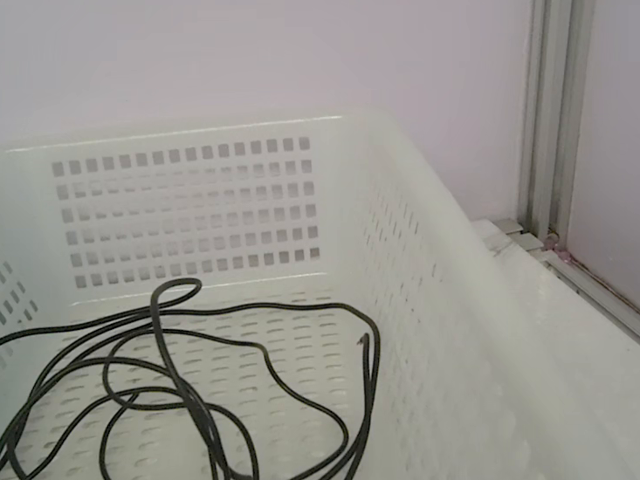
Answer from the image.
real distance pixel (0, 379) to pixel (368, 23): 30.8 centimeters
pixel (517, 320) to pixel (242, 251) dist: 24.6 centimeters
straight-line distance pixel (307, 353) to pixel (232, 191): 11.7 centimeters
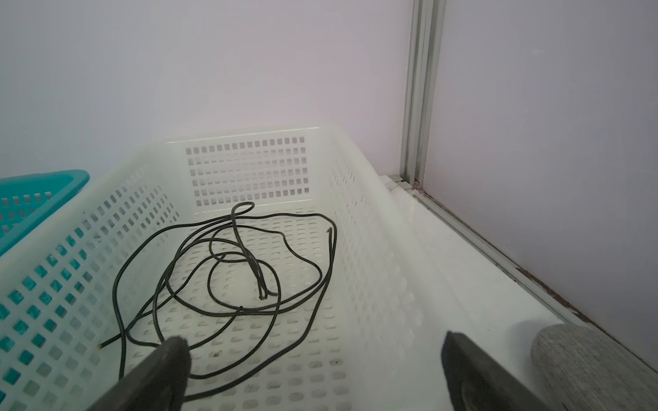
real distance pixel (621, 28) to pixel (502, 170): 15.4 centimeters
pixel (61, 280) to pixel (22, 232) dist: 4.5 centimeters
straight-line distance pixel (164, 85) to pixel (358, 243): 30.6 centimeters
